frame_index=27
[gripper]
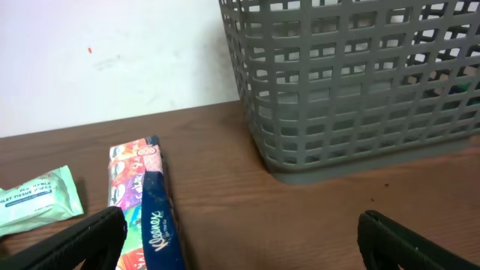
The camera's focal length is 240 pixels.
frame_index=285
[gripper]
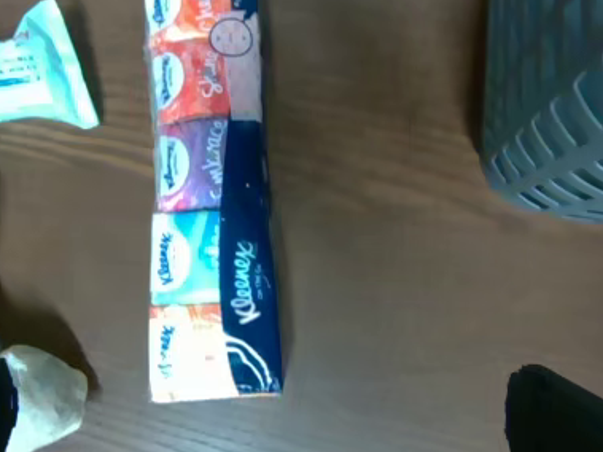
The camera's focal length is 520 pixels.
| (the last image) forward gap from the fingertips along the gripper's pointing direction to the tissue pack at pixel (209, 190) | 20.1 cm |
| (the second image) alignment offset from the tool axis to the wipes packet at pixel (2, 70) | 16.5 cm to the left, 0.5 cm up |
